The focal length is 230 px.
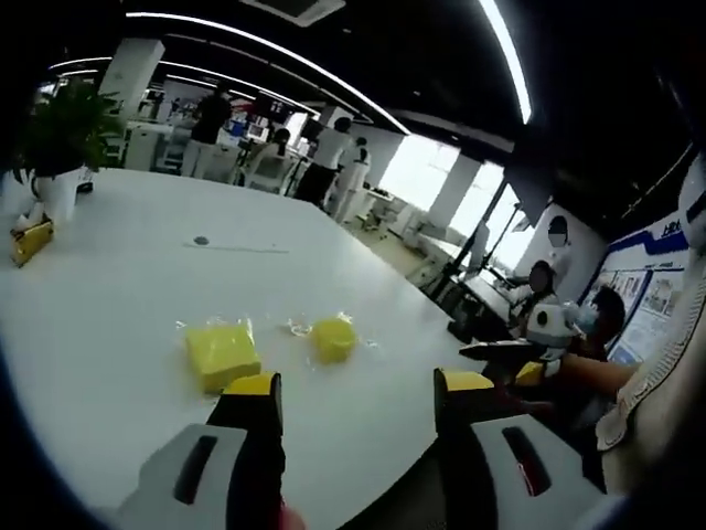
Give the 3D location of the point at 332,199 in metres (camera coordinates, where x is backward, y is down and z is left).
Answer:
(-3.736, -1.093, 0.415)

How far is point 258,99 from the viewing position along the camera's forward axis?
97.40 inches

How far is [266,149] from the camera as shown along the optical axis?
2116mm

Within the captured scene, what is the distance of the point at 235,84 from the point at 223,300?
23.002ft

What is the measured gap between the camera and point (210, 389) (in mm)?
214

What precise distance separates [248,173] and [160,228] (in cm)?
213.0

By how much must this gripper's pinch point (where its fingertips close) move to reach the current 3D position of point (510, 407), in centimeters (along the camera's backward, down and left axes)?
(7.2, -0.5, -5.1)

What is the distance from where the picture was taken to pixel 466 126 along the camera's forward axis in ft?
11.636

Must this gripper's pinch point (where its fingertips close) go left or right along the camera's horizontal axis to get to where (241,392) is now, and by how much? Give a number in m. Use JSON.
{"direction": "left", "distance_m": 0.049}

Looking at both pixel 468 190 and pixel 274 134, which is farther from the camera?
pixel 468 190

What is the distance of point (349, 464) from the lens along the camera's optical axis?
215 mm

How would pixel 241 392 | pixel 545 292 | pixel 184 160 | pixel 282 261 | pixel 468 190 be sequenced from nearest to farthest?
pixel 241 392 → pixel 282 261 → pixel 545 292 → pixel 184 160 → pixel 468 190

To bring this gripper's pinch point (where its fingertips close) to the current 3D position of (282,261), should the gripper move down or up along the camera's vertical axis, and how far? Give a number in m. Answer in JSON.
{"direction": "up", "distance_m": 0.062}

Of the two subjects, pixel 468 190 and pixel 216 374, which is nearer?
pixel 216 374

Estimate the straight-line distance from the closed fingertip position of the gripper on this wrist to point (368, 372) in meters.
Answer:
0.301

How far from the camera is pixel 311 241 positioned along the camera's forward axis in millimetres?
802

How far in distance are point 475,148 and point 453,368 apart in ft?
17.537

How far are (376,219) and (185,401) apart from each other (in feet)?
16.084

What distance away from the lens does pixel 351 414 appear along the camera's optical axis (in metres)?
0.292

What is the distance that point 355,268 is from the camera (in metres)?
0.772

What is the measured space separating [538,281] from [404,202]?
12.202ft

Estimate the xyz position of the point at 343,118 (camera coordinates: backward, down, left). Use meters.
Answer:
(-2.470, -1.808, 0.174)

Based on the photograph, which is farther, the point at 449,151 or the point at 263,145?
the point at 449,151

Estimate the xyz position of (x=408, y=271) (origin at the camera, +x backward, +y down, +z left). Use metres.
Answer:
(-3.722, 0.087, -0.824)

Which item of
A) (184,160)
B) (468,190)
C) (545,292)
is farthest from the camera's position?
(468,190)

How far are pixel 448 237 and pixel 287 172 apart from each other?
343.1 centimetres

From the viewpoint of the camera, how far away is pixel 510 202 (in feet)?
12.840
